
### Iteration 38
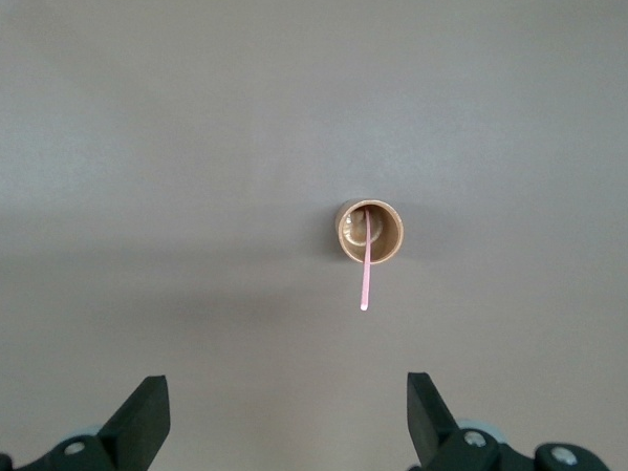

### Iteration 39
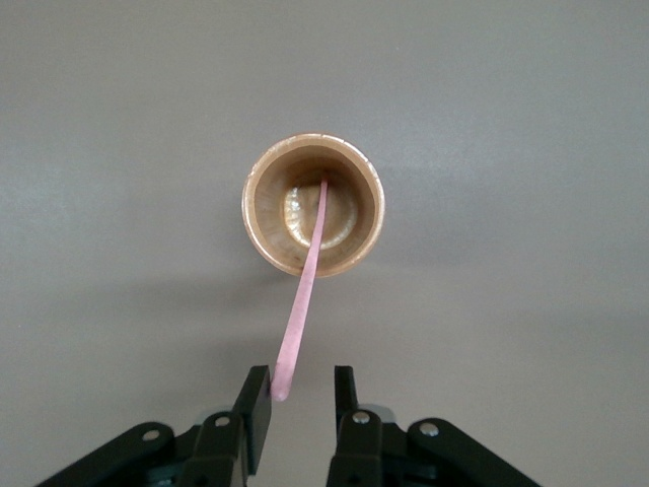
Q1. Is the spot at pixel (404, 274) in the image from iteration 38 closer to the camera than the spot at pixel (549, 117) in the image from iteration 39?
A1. no

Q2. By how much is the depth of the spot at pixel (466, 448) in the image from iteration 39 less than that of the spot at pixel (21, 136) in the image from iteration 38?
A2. 53.0 centimetres


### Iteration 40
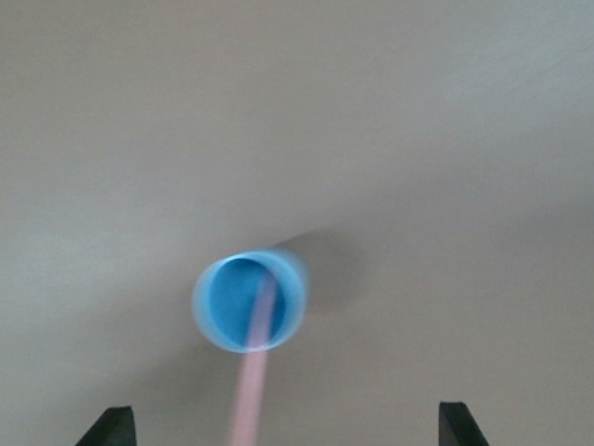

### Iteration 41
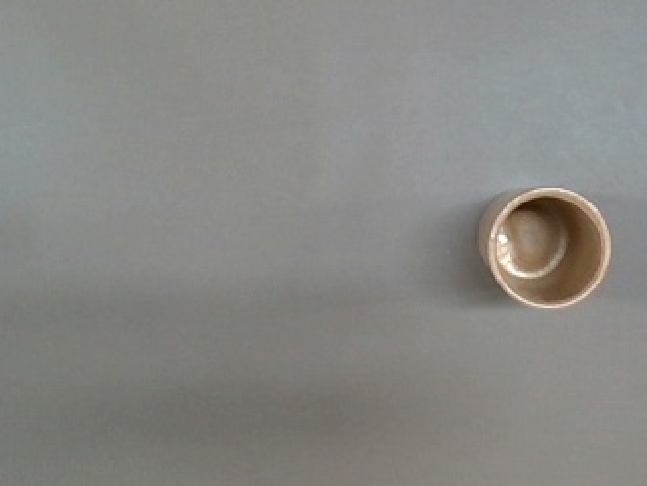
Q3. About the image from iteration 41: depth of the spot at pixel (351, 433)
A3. approximately 65.4 centimetres

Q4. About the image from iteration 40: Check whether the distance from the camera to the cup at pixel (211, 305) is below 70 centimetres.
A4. yes

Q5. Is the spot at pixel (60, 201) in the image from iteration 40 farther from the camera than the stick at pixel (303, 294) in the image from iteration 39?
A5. yes

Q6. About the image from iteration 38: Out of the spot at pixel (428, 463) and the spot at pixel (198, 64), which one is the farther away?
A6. the spot at pixel (198, 64)

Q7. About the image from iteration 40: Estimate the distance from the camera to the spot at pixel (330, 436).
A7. approximately 51.2 centimetres

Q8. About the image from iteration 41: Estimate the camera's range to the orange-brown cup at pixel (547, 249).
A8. approximately 60.2 centimetres

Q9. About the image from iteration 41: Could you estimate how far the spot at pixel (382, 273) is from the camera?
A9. approximately 63.7 centimetres

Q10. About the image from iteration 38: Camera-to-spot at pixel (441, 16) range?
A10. approximately 58.9 centimetres

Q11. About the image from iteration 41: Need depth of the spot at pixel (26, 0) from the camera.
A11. approximately 66.4 centimetres

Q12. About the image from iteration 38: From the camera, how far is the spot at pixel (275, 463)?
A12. approximately 68.2 centimetres

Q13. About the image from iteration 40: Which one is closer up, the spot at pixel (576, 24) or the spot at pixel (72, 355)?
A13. the spot at pixel (576, 24)

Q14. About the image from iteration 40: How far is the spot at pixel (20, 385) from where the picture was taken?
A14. approximately 55.3 centimetres

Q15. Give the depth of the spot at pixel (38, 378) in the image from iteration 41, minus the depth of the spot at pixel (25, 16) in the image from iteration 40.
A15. 17.6 centimetres

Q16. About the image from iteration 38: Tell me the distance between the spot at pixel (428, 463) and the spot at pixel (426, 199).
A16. approximately 56.3 centimetres

